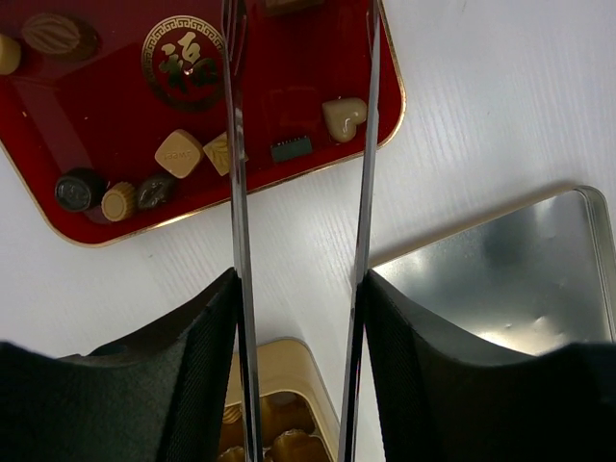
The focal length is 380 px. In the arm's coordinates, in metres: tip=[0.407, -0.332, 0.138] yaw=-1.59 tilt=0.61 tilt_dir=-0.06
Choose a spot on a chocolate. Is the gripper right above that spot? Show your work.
Chocolate: at (179, 152)
Where the gripper would land: (296, 214)
Error right in the picture ≈ -0.074 m
Error up in the picture ≈ 0.044 m
Picture right, in the arm's axes = (cos(yaw), sin(yaw)) = (cos(-1.59), sin(-1.59)) = (-0.019, -1.000)
Picture up, in the arm's axes = (-sin(yaw), cos(yaw)) = (1.000, -0.019)
Move = error right × picture right + error up × picture up = -0.074 × (-0.019, -1.000) + 0.044 × (1.000, -0.019) = (0.045, 0.073) m
Goal = tip + move = (0.407, -0.332) + (0.045, 0.073) = (0.452, -0.259) m
Distance to move = √(0.045² + 0.073²) = 0.086 m
Lined up (within 0.02 m)? 0.086 ≥ 0.02, so no
